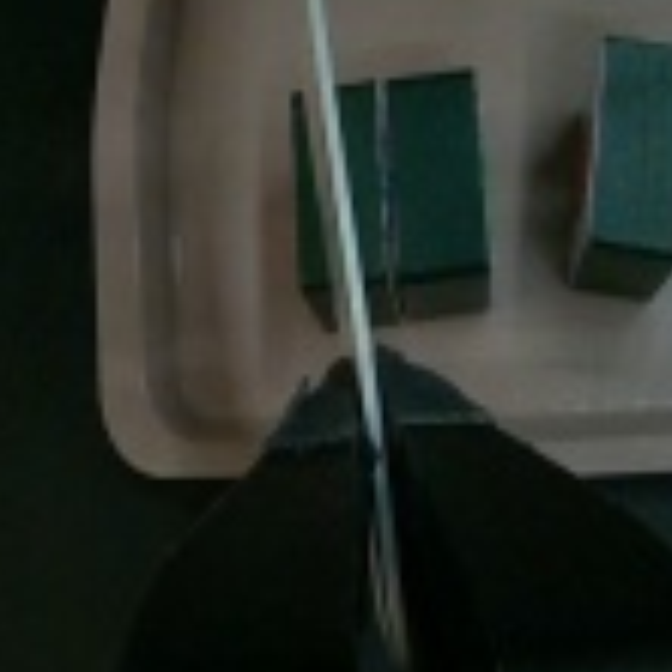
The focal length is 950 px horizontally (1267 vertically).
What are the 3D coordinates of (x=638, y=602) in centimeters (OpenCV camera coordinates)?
(2.5, 1.6, 7.8)

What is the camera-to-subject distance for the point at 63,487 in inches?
10.98

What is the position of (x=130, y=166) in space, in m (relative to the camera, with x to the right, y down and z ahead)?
(-0.058, -0.036, 0.267)

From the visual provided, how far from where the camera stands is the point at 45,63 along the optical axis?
0.999 ft

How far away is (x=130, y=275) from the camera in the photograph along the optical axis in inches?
10.33

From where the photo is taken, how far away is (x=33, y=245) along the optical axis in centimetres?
29.4

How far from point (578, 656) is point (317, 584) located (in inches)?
0.86

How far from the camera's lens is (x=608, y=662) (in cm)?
7.3

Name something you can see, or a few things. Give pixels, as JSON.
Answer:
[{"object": "sushi roll", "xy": [390, 190]}, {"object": "pink tray", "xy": [202, 57]}]

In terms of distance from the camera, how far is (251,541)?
87 millimetres

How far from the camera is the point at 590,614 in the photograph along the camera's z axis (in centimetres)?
7.7

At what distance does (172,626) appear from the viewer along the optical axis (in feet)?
0.25
